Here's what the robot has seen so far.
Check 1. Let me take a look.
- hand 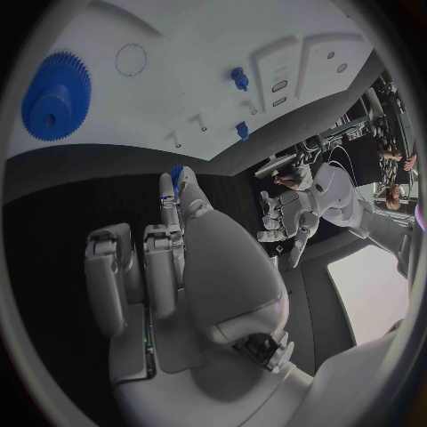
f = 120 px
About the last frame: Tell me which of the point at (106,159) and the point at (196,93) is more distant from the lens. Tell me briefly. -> Probably the point at (106,159).
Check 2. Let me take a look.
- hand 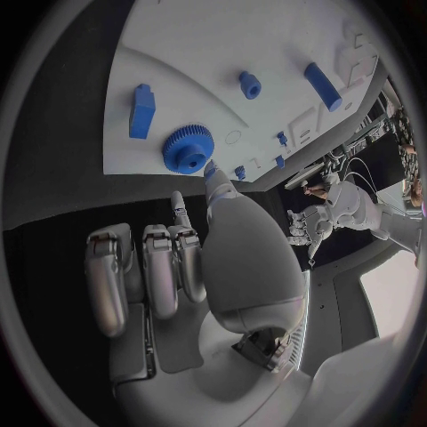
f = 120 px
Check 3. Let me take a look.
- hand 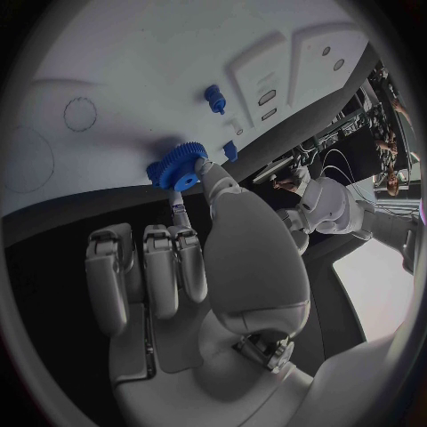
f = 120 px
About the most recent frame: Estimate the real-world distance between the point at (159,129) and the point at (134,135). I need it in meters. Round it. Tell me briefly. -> My estimate is 0.02 m.
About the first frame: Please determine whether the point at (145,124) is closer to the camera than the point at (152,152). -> yep
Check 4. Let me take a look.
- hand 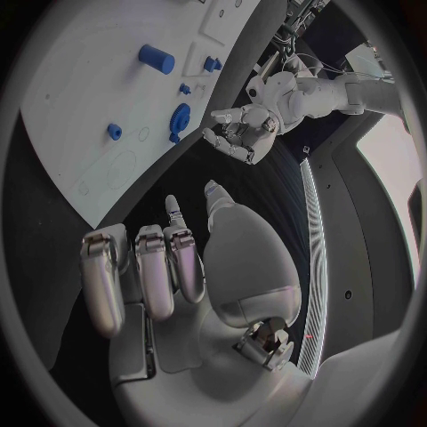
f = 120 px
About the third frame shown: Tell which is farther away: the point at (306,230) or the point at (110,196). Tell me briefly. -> I think the point at (306,230).
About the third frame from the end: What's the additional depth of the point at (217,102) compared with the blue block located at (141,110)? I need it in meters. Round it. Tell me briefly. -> 0.04 m more distance.
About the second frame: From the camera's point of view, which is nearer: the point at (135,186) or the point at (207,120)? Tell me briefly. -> The point at (207,120) is in front.
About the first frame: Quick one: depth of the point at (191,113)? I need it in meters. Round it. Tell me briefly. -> 0.13 m.
